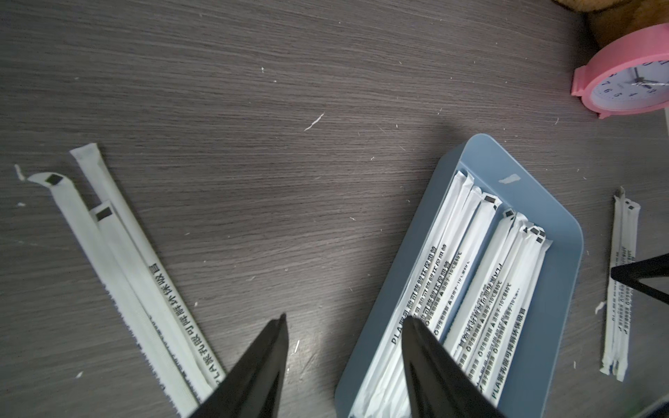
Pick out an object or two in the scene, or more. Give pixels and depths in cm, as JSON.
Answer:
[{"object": "storage box", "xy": [506, 159], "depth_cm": 22.0}]

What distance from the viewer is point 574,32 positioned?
35.3 centimetres

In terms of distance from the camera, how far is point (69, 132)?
14.7cm

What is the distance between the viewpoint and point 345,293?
0.655 feet

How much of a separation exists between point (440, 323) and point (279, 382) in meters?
0.182

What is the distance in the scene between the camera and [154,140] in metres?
0.162

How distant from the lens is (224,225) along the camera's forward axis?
6.78 inches

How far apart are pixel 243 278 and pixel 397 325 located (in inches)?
5.17

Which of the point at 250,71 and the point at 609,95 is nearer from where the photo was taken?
the point at 250,71

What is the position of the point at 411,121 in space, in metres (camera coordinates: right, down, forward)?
(0.073, -0.077, 0.237)

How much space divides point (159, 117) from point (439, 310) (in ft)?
0.888

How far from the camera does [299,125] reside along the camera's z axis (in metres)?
0.198

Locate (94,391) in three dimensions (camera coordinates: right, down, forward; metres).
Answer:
(-0.148, 0.107, 0.141)

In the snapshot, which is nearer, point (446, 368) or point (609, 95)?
point (446, 368)

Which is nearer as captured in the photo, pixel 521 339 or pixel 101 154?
pixel 101 154

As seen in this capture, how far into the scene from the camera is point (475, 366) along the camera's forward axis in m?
0.221

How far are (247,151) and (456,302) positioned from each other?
0.762 feet

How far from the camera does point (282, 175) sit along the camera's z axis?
0.190 meters
